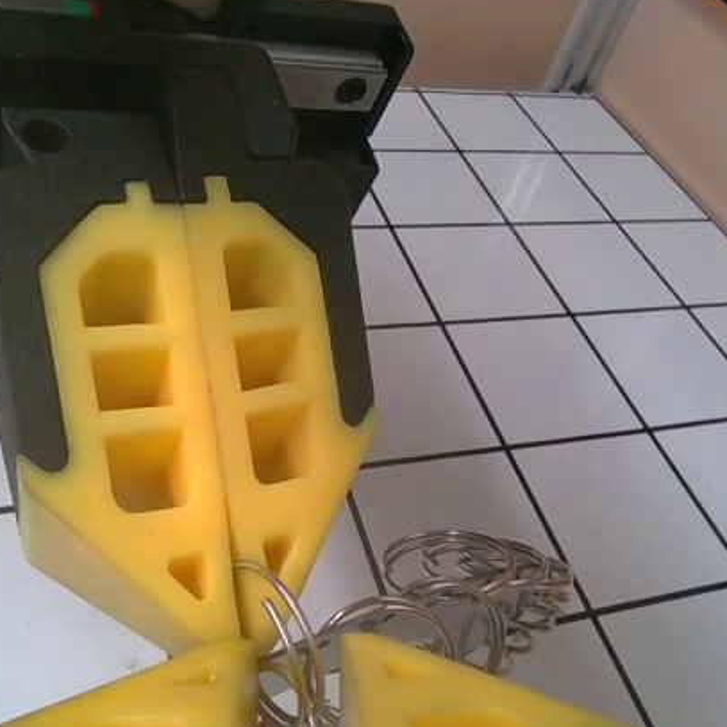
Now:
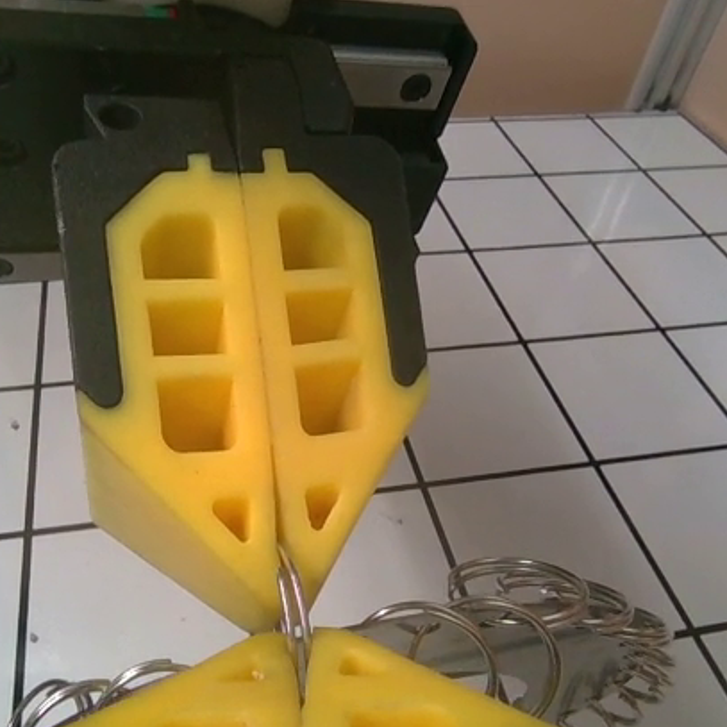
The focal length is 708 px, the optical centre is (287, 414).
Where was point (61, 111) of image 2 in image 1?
moved
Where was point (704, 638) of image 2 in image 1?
[600, 618]
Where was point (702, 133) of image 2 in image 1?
[615, 118]
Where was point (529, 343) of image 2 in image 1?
[447, 325]
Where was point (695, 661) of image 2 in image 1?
[592, 642]
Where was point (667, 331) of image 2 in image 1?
[576, 317]
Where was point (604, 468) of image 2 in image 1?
[516, 454]
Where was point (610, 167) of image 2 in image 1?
[527, 147]
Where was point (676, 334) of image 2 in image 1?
[585, 321]
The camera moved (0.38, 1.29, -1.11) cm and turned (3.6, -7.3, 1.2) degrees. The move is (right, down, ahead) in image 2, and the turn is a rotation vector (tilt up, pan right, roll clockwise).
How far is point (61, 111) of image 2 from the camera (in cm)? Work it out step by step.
Same point in image 1: it moved, so can't triangulate
Depth by eye: about 11.3 cm
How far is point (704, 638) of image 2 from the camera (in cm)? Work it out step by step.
Same point in image 1: (600, 618)
Lens distortion: small
Without the rotation = (600, 618) rotated by (-3.6, 7.3, -1.2) degrees = (728, 675)
Parallax in y = 675 - 638 = 37 px
Pixels from centre = 675 - 414 = 261 px
Depth = (focal length * move down - pixels from centre * move ahead) / parallax = (708 * 1.29 - 261 * (-1.11)) / 37 = (913.32 - (-289.71)) / 37 = 1203.03 / 37 = 32.5 cm
